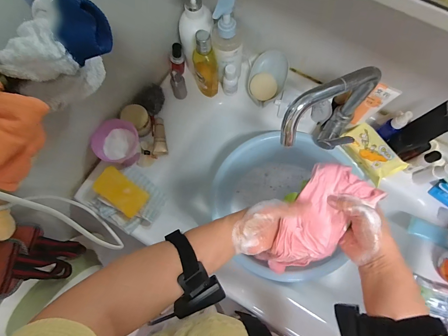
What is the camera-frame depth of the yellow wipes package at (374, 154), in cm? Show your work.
Opposite edges: (351, 128), (392, 175)
True size across the line of sight ≈ 13.1 cm
Apparent size = sqrt((392 - 351)^2 + (175 - 128)^2) = 62 px
Focal length ≈ 250 px
Depth = focal length * true size / apparent size = 250 * 13.1 / 62 = 52.8 cm
